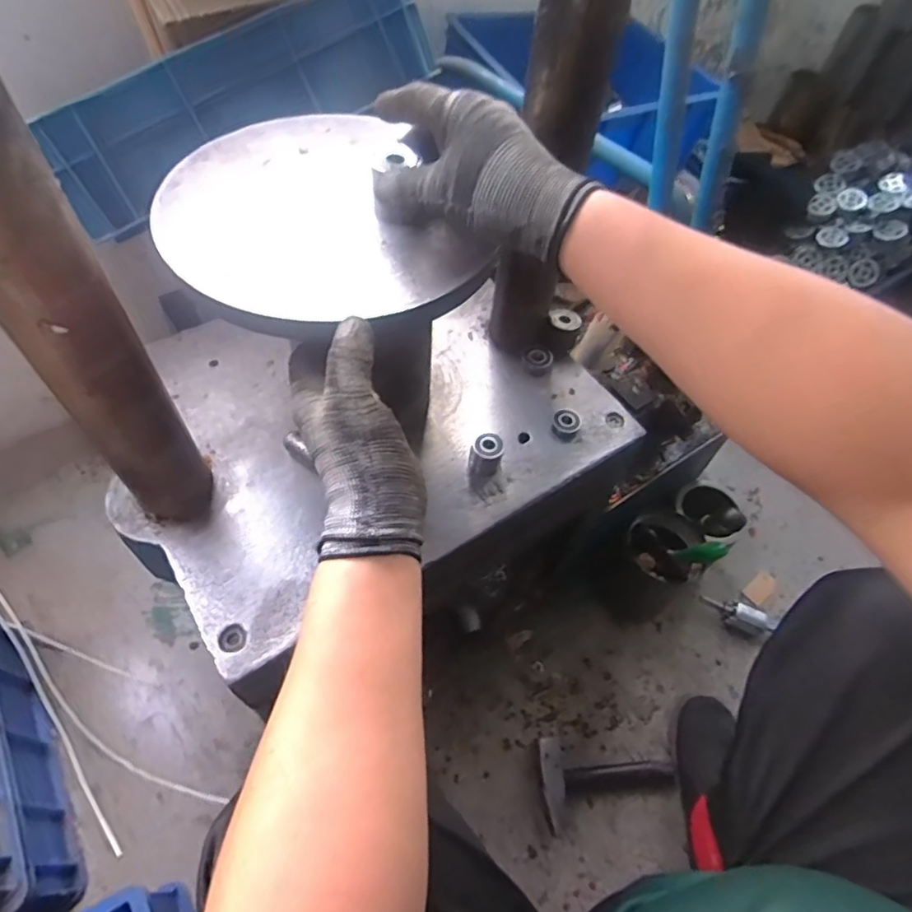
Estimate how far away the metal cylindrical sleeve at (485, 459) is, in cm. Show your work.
Edges: (485, 433), (485, 479)
Physical size ~ 4.5 cm
Size in pixels = 479 - 433 = 46 px
Focal length ~ 570 px
Distance = focal length * physical size / size in pixels = 570 * 4.5 / 46 = 55.8 cm
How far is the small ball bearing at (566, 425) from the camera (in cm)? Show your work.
Edges: (565, 408), (565, 441)
Physical size ~ 3.4 cm
Size in pixels = 441 - 408 = 33 px
Distance = focal length * physical size / size in pixels = 570 * 3.4 / 33 = 58.7 cm
